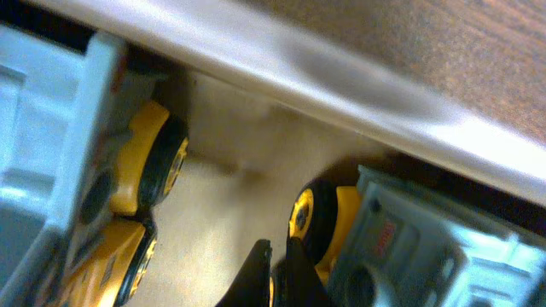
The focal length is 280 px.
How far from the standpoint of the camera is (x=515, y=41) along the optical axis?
4.95 inches

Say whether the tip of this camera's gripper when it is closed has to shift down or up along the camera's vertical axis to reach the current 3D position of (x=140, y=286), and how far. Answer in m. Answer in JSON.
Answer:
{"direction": "down", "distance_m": 0.027}

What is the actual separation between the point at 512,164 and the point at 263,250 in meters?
0.137

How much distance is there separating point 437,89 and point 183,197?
4.90 inches

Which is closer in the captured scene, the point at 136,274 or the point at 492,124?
the point at 136,274

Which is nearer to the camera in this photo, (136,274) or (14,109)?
(14,109)

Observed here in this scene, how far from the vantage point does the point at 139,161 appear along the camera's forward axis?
0.088 m

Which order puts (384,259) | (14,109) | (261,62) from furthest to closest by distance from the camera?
1. (261,62)
2. (384,259)
3. (14,109)

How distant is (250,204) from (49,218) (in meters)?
0.076

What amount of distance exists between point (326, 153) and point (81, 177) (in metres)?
0.095

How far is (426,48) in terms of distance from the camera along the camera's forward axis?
4.79 inches

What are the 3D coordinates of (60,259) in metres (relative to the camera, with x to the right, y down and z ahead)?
(-0.050, 0.025, 0.065)

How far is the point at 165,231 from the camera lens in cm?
12.2

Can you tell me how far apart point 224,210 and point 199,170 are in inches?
0.84

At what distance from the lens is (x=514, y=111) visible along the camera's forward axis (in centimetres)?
13.3

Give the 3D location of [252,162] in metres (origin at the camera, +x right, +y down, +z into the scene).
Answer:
(-0.008, 0.004, 0.124)

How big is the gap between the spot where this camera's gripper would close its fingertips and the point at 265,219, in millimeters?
34

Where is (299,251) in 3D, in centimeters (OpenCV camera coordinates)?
(0.9, 2.9, 8.1)

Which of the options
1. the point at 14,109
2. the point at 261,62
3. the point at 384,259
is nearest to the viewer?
the point at 14,109

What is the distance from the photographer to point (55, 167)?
0.064 metres

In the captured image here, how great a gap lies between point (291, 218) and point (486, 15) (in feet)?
0.412

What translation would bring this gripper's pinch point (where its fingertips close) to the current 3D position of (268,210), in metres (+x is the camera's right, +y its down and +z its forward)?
(-0.001, -0.008, 0.033)

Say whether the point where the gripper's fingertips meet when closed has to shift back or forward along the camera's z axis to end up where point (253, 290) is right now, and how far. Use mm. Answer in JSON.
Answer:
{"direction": "back", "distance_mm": 33}

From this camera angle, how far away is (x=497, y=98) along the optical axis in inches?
5.14

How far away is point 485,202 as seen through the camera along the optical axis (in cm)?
14.3

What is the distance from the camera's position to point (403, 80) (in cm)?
12.3

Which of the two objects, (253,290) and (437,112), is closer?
(253,290)
